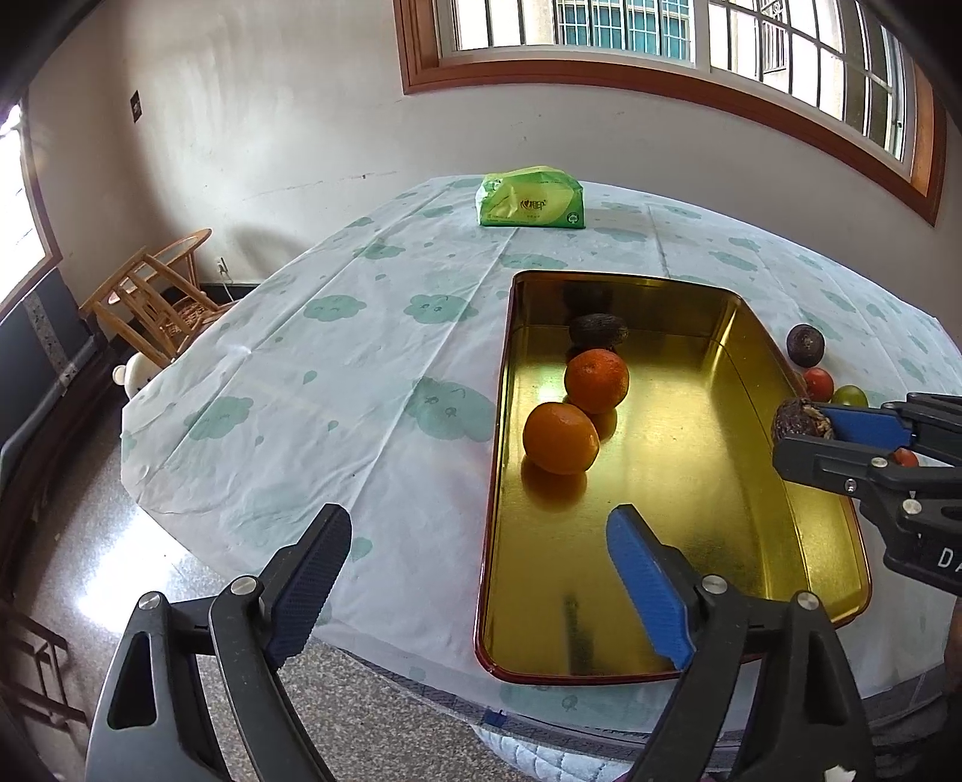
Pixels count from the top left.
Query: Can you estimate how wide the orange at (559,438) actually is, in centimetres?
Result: approximately 3.8 centimetres
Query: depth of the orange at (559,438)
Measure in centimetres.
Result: approximately 17.4 centimetres
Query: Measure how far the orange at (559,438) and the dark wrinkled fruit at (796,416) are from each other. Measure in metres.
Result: approximately 0.112 metres
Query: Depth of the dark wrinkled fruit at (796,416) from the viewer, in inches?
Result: approximately 4.2 inches
